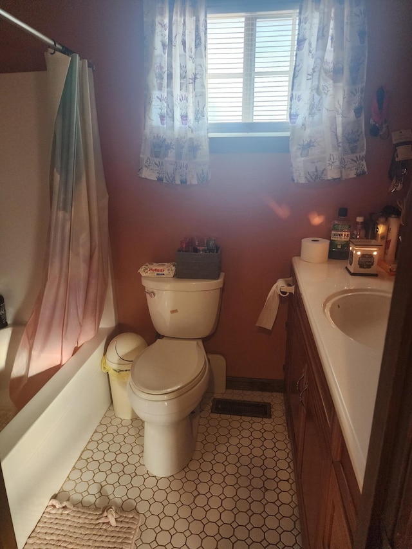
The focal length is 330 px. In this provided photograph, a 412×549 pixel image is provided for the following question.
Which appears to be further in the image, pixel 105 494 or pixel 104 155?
pixel 104 155

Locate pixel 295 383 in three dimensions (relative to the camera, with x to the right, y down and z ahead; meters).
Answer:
(0.39, 0.48, 1.46)

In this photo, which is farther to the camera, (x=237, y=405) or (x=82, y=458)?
(x=237, y=405)

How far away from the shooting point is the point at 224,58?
5.40ft

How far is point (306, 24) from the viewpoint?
4.69 ft

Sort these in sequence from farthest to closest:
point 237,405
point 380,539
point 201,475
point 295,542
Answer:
point 237,405, point 201,475, point 295,542, point 380,539

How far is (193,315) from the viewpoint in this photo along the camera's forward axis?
178 cm

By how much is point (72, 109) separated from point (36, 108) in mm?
326

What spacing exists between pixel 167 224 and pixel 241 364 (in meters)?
0.97

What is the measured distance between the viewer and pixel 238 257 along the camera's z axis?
1873mm

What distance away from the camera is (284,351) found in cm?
201

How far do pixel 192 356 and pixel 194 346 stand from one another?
0.28ft

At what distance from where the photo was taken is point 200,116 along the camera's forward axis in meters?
1.59

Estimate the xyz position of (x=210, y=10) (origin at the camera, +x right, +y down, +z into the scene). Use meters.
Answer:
(0.02, -1.23, 1.55)

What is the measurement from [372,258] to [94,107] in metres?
1.47

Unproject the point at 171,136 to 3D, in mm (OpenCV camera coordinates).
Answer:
(-168, -671, 1626)

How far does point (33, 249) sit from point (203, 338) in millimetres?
1100

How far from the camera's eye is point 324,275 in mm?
1442

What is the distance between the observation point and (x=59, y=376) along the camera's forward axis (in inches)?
61.1

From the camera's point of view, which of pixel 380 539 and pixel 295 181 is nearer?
pixel 380 539

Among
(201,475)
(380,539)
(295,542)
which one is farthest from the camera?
(201,475)

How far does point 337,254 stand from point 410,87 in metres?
0.81

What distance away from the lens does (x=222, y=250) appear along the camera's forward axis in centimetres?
187
